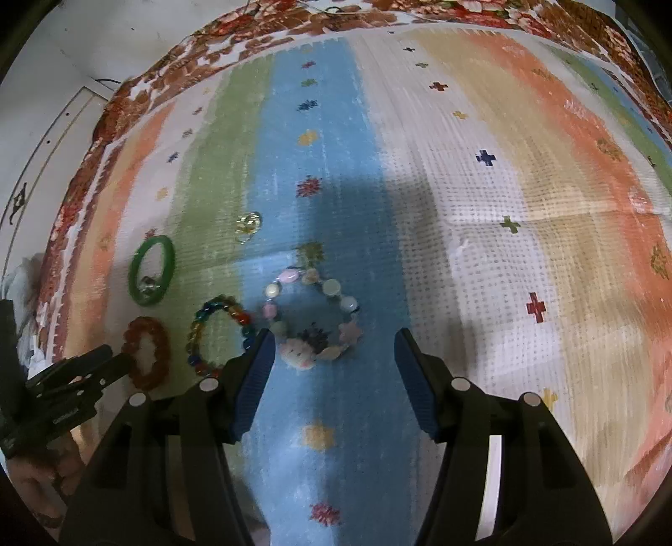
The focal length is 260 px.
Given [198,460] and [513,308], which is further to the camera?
[513,308]

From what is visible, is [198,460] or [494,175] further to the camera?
[494,175]

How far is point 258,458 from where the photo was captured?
0.133 meters

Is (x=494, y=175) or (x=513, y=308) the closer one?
(x=513, y=308)

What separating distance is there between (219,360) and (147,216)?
0.703 feet

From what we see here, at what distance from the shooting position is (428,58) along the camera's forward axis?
0.230 metres

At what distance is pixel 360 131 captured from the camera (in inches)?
7.98

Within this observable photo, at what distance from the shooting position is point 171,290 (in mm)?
199

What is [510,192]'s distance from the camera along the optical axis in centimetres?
15.2

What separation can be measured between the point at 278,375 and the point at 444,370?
107mm

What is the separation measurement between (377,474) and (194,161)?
34.9 centimetres

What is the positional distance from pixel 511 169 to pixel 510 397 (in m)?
0.164

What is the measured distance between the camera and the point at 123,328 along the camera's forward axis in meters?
0.203

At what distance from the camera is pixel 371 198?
0.581 feet

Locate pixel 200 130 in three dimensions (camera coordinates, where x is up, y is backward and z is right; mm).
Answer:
(194, -281, -186)

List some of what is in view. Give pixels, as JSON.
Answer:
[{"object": "pastel bracelet", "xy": [313, 319]}]

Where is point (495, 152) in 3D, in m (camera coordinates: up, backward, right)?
(0.098, -0.165, 0.130)

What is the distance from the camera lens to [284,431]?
0.450 ft
